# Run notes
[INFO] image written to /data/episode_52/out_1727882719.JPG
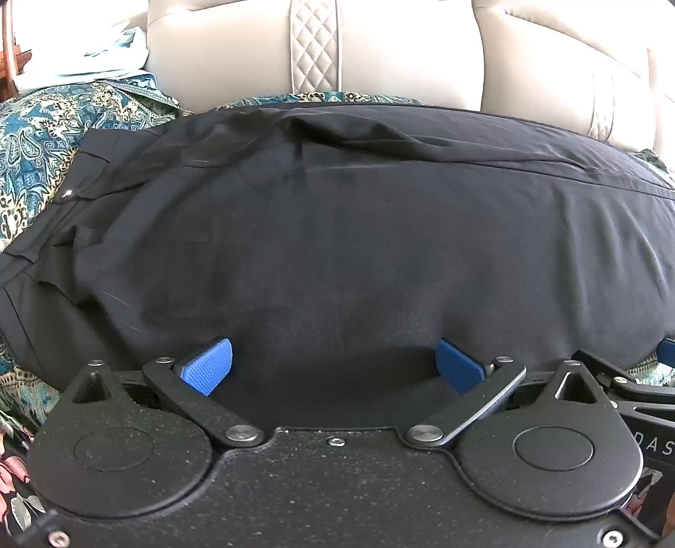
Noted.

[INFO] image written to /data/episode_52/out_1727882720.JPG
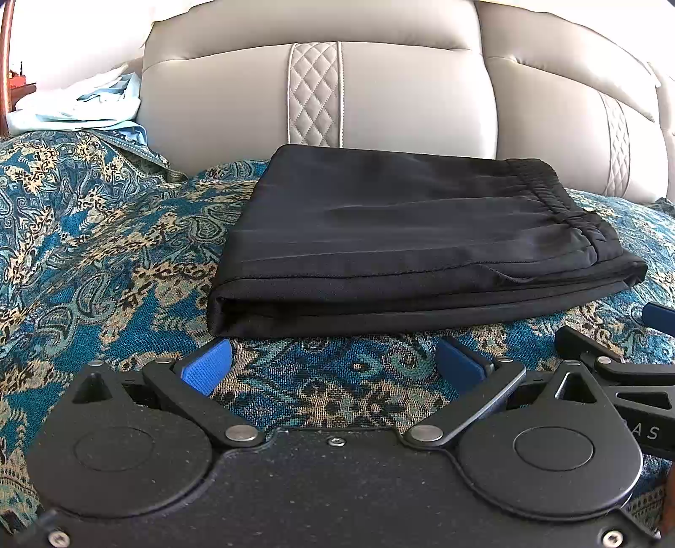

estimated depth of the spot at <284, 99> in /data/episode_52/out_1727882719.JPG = 473 mm.
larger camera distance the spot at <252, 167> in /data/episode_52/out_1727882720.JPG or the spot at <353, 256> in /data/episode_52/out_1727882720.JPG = The spot at <252, 167> in /data/episode_52/out_1727882720.JPG.
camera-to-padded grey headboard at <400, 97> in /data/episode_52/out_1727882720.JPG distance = 444 mm.
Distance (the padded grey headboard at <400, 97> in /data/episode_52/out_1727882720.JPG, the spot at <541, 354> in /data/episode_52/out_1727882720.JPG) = 439 mm.
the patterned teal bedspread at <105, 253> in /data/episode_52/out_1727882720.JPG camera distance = 236 mm.
